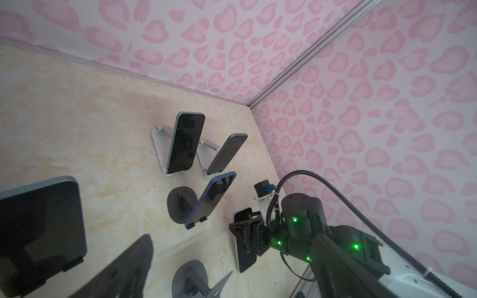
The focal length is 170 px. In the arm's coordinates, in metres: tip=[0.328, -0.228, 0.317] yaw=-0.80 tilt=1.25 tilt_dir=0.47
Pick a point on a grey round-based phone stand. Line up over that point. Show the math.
Grey round-based phone stand: at (182, 197)
Going straight down, the gripper lands at: (109, 273)
Offset right in the image ≈ 0.100 m
Offset up in the image ≈ 0.149 m
Image right, in the arm's axes = (cos(yaw), sin(yaw)) = (cos(-0.80), sin(-0.80)) = (0.697, -0.717)
Image up, in the arm's axes = (-sin(yaw), cos(yaw)) = (0.717, 0.697)
Move = offset right · image right + offset up · image up = 0.100 · (0.697, -0.717) + 0.149 · (0.717, 0.697) = (0.177, 0.032) m
New position = tip + move = (0.328, -0.228) + (0.177, 0.032) = (0.505, -0.196) m
Length of the move = √(0.177² + 0.032²) = 0.180 m
Already lined up (within 0.02 m)? 0.180 ≥ 0.02, so no
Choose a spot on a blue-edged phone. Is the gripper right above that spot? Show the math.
Blue-edged phone: at (217, 186)
Going straight down, the gripper lands at: (109, 273)
Offset right in the image ≈ 0.103 m
Offset up in the image ≈ 0.125 m
Image right, in the arm's axes = (cos(yaw), sin(yaw)) = (cos(-0.80), sin(-0.80)) = (0.697, -0.717)
Image up, in the arm's axes = (-sin(yaw), cos(yaw)) = (0.717, 0.697)
Move = offset right · image right + offset up · image up = 0.103 · (0.697, -0.717) + 0.125 · (0.717, 0.697) = (0.161, 0.013) m
New position = tip + move = (0.328, -0.228) + (0.161, 0.013) = (0.489, -0.215) m
Length of the move = √(0.161² + 0.013²) = 0.162 m
Lined up (within 0.02 m)? 0.162 ≥ 0.02, so no
